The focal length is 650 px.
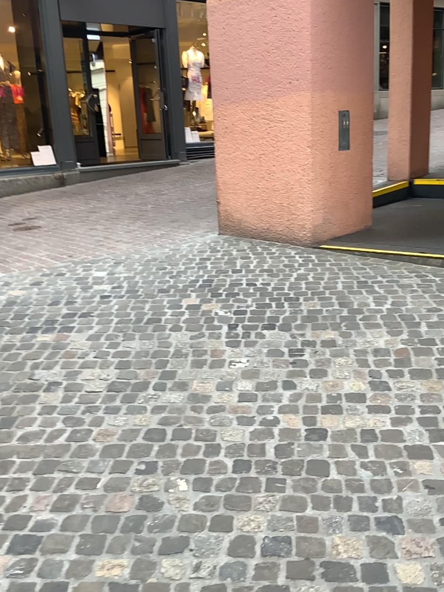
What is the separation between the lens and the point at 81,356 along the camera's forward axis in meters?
3.43

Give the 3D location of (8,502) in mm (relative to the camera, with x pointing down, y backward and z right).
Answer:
(743, -2347, -769)

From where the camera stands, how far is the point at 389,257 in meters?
4.70

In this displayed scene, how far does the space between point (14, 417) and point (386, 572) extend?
176cm

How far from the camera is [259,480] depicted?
2352 millimetres

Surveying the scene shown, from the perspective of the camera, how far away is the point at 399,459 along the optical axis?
2.41 meters

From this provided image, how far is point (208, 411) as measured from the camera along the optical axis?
2.83 metres

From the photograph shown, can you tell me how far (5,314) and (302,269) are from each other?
2.02 metres

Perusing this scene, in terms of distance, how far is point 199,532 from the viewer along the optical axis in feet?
6.96

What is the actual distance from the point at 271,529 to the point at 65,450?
37.9 inches

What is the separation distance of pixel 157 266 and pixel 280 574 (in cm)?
325

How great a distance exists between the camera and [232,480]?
236cm

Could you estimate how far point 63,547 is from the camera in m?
2.10

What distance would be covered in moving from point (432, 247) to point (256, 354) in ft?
6.90

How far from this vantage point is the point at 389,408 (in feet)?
9.06

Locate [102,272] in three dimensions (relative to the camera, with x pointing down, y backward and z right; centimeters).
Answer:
(-18, -484, -89)

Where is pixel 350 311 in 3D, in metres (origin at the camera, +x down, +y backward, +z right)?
(0.09, -3.78, 0.76)
